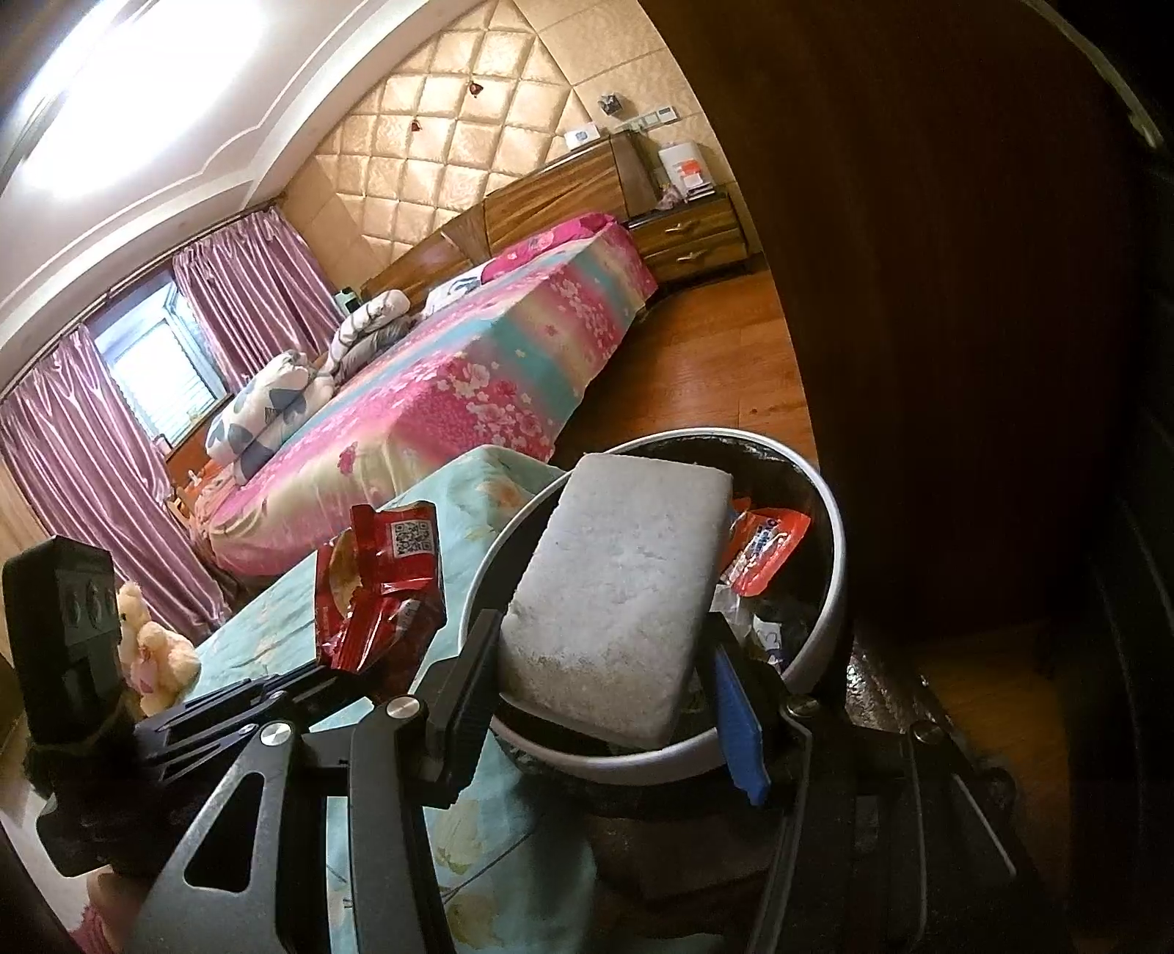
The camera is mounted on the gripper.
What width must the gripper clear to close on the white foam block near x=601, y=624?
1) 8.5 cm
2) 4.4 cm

2

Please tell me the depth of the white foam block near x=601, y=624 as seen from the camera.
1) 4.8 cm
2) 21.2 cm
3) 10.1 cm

3

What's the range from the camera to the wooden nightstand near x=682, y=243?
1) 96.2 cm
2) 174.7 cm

2

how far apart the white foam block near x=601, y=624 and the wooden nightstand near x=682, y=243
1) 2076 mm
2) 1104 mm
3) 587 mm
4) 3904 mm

1

